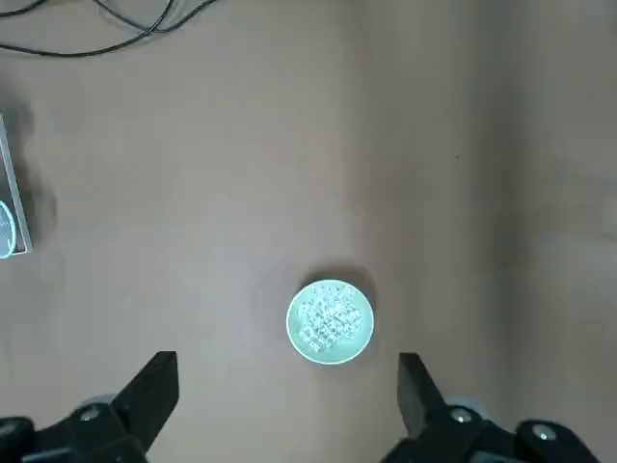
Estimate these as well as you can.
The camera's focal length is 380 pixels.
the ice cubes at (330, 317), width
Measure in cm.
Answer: 9.7 centimetres
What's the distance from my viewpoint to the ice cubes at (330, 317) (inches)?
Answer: 24.1 inches
